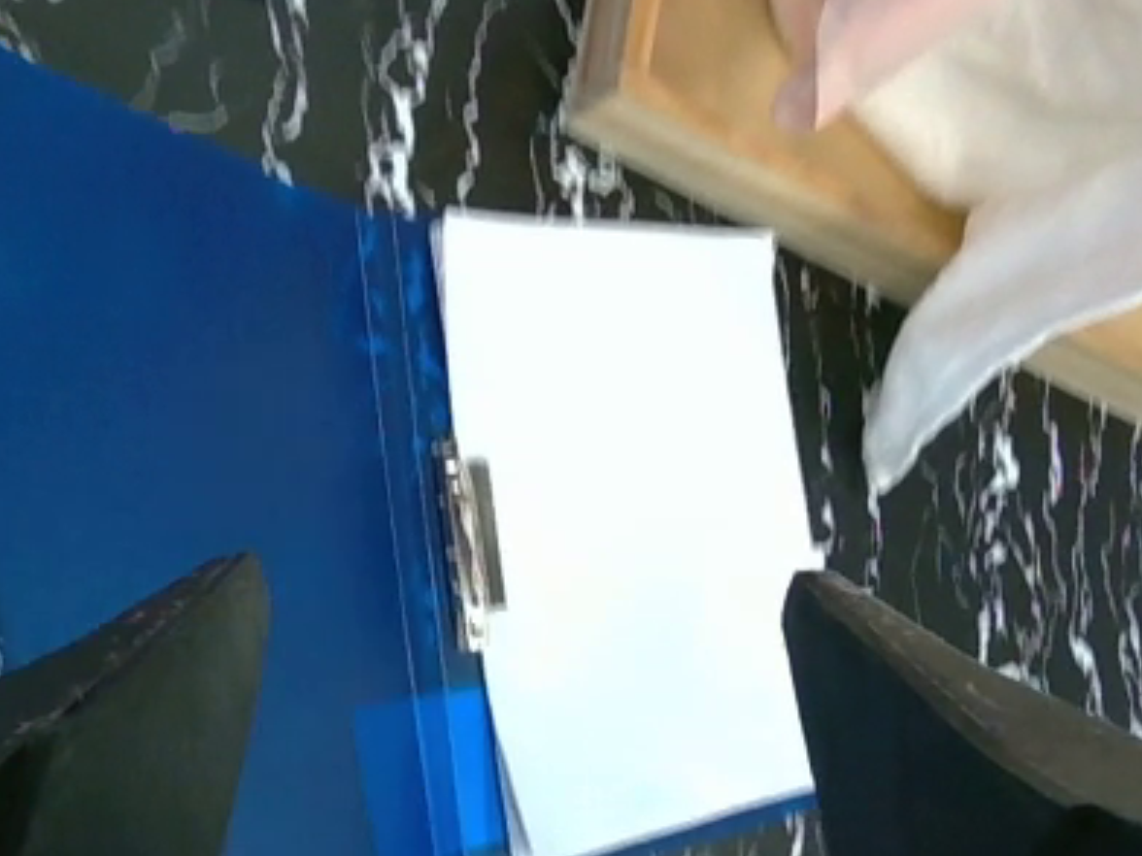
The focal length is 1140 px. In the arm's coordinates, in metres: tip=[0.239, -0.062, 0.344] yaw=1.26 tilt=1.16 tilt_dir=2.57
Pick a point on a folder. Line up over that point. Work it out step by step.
Folder: pixel (187, 347)
Where the gripper would land: (75, 661)
Error right in the image ~ 0.032 m
Error up in the image ~ 0.130 m
Image right, in the arm's axes = (cos(yaw), sin(yaw)) = (cos(1.26), sin(1.26)) = (0.306, 0.952)
Image up, in the arm's axes = (-sin(yaw), cos(yaw)) = (-0.952, 0.306)
Move = error right * image right + error up * image up = 0.032 * (0.306, 0.952) + 0.130 * (-0.952, 0.306) = (-0.114, 0.070) m
New position = tip + move = (0.239, -0.062) + (-0.114, 0.070) = (0.125, 0.008) m
Distance to move = sqrt((-0.114)**2 + 0.070**2) = 0.134 m
Lined up already (within 0.02 m)? 0.134 >= 0.02, so no
